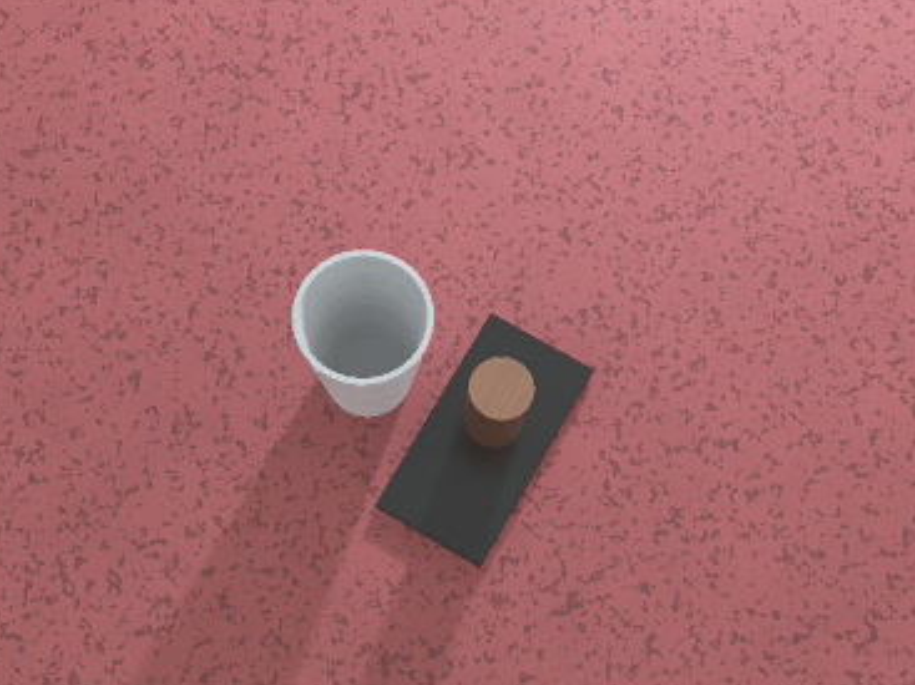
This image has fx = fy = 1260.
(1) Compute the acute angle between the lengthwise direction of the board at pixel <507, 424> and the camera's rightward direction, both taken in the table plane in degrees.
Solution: 60
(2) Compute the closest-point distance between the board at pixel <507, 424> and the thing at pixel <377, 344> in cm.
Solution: 1.7
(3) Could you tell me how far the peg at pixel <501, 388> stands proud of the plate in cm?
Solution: 5.9
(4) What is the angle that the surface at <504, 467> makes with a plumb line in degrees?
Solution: 90
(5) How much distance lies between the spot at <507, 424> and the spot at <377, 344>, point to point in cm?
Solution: 10.3
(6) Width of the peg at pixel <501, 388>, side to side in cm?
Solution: 3.3
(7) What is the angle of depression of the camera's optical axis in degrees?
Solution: 72
